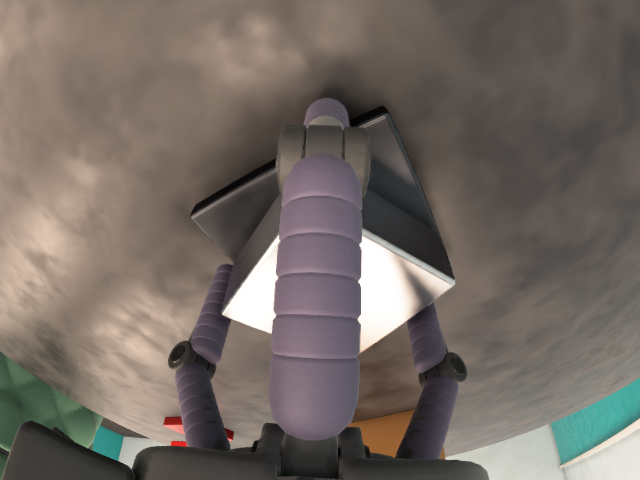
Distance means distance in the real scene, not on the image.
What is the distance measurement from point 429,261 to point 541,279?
0.122m

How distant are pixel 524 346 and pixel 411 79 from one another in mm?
242

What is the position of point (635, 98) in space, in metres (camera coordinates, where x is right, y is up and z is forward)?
(0.151, 0.068, 0.090)

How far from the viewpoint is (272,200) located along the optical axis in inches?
4.82

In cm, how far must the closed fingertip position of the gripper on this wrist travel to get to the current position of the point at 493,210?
8.2

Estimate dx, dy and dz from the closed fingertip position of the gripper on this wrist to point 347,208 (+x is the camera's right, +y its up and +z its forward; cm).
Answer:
(0.3, 0.5, -8.4)

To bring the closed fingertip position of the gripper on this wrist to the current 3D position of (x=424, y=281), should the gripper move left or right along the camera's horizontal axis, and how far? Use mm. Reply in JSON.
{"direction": "right", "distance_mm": 35}

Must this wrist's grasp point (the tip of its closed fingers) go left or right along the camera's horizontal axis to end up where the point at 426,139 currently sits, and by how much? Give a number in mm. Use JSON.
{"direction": "right", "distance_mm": 40}

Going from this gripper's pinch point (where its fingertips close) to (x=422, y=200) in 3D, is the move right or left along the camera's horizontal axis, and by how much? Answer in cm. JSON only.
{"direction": "right", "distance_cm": 3.9}

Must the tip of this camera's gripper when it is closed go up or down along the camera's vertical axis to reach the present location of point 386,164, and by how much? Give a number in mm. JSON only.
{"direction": "up", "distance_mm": 28}

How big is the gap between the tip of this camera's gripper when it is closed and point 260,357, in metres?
0.133

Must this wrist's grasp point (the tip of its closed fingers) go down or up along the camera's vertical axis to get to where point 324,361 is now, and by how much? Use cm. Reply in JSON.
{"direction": "down", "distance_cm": 1.6}

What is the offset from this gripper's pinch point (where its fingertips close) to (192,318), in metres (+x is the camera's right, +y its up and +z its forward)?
(-0.083, -0.050, 0.060)

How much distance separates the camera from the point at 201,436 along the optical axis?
0.081m

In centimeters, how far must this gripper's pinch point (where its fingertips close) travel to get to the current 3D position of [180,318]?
12.2

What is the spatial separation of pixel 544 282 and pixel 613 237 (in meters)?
0.059

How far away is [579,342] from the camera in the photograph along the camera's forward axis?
236 mm

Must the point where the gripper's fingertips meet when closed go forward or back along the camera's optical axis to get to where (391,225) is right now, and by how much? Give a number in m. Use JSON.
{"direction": "back", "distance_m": 0.025}

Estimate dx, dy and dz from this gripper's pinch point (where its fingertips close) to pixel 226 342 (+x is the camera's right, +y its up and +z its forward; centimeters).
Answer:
(-6.6, -7.1, 7.8)

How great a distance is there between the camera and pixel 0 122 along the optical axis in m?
0.098
